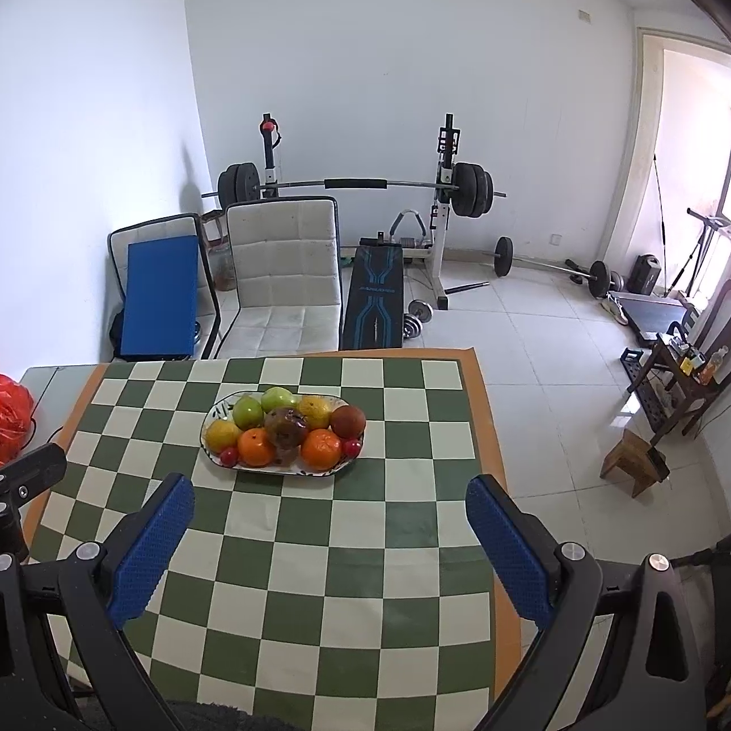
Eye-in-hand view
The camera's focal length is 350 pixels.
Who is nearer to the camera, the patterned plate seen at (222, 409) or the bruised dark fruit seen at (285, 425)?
The bruised dark fruit

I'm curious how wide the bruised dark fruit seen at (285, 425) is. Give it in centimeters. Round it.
Roughly 6 centimetres

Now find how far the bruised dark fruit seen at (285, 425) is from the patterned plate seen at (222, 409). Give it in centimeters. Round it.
Roughly 17 centimetres

